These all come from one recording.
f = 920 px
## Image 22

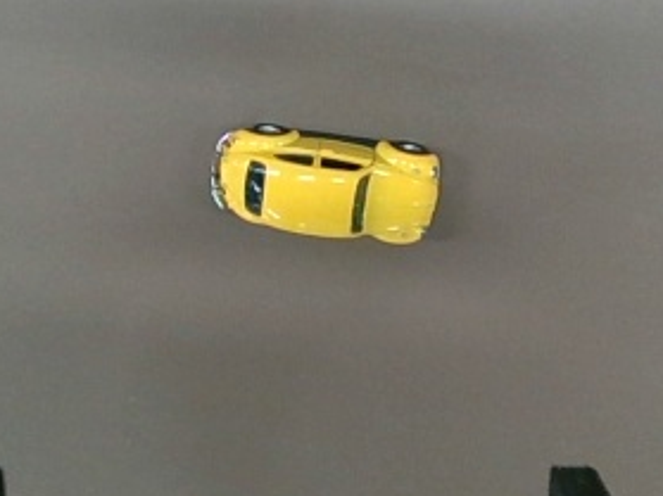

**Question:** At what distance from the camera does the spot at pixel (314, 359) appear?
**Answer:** ~19.7 inches

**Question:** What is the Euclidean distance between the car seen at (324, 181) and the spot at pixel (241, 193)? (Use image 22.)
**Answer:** ~1.6 inches

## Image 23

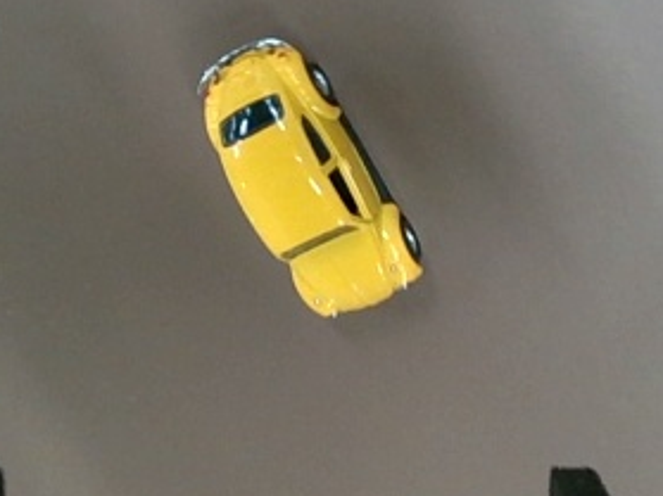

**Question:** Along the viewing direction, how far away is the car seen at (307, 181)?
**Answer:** ~12.5 inches

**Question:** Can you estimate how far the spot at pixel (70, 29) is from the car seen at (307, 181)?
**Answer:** ~4.6 inches

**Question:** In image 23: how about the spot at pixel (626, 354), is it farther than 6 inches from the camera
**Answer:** yes

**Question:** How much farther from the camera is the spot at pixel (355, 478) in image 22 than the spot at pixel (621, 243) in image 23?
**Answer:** 7.5 inches

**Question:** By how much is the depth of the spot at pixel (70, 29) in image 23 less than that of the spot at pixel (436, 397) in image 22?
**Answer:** 6.1 inches

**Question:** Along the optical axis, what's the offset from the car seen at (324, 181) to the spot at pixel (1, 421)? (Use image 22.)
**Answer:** ~4.2 inches

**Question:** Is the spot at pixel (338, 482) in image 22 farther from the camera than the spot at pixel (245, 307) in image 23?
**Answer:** yes

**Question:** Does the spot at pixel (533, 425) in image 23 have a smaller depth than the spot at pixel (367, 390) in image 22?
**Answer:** yes

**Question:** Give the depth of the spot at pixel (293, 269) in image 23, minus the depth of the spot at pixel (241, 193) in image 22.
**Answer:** -3.5 inches

